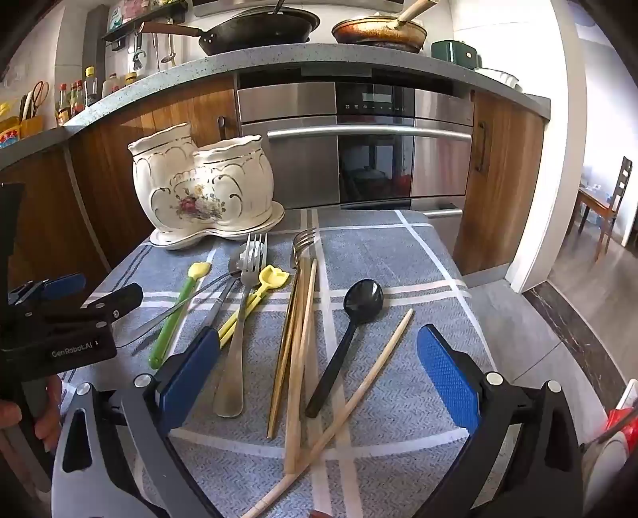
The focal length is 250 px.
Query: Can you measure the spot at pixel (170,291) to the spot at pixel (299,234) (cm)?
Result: I get 16.5 centimeters.
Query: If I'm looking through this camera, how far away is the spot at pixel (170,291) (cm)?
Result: Its depth is about 22.2 centimeters.
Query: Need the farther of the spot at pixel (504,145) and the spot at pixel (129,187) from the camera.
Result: I'd go with the spot at pixel (504,145).
